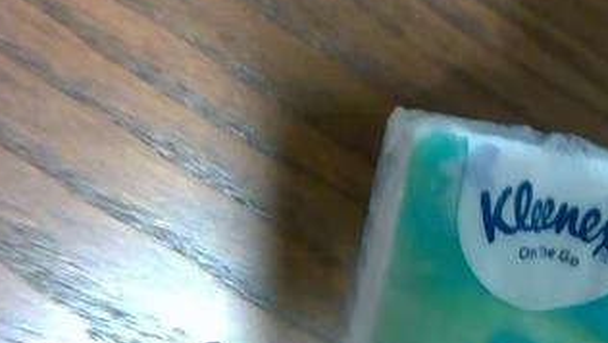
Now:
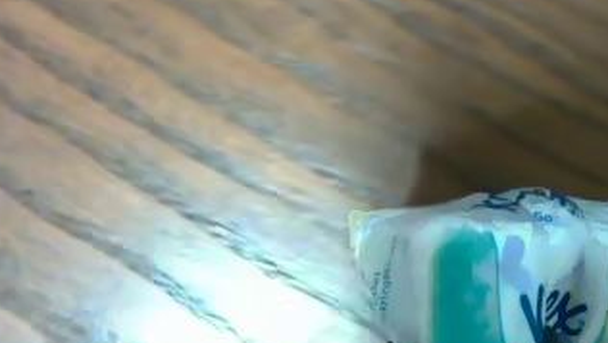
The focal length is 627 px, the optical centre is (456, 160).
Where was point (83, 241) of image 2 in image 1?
[127, 225]
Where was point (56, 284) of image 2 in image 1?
[96, 266]
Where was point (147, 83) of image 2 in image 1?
[201, 68]
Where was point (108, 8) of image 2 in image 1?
out of view
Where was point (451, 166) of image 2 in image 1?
hidden
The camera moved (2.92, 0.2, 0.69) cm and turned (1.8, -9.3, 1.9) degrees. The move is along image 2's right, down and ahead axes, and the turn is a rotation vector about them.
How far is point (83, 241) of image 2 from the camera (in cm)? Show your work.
Match in image 1: (127, 225)
Lens distortion: small
Corrected for the turn = (127, 225) rotated by (-1.8, 9.3, -1.9) degrees = (249, 249)
Disparity in x = 249 − 83 = 166 px
Pixels from centre = 249 − 456 = -207 px
Depth = (focal length × move right − pixels from centre × move ahead) ÷ disparity = (627 × 2.92 − (-207) × 0.69) ÷ 166 = (1830.84 − (-142.83)) ÷ 166 = 1973.67 ÷ 166 = 11.9 cm
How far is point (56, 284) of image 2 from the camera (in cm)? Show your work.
Match in image 1: (96, 266)
Lens distortion: small
Corrected for the turn = (96, 266) rotated by (-1.8, 9.3, -1.9) degrees = (223, 287)
Disparity in x = 223 − 56 = 167 px
Pixels from centre = 223 − 456 = -233 px
Depth = (focal length × move right − pixels from centre × move ahead) ÷ disparity = (627 × 2.92 − (-233) × 0.69) ÷ 167 = (1830.84 − (-160.77)) ÷ 167 = 1991.61 ÷ 167 = 11.9 cm
